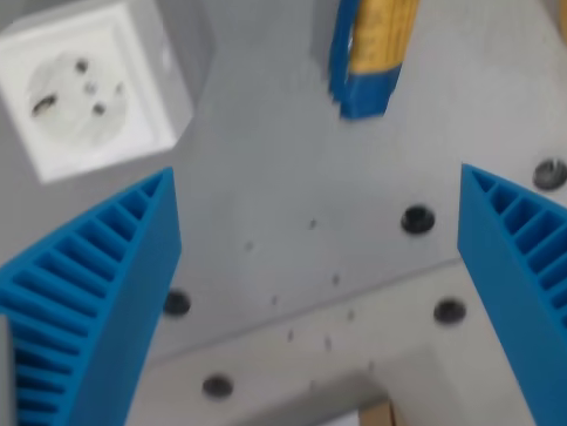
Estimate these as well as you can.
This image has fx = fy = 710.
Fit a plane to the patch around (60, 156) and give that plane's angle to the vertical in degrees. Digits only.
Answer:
89
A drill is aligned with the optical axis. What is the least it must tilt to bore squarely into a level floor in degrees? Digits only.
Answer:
27
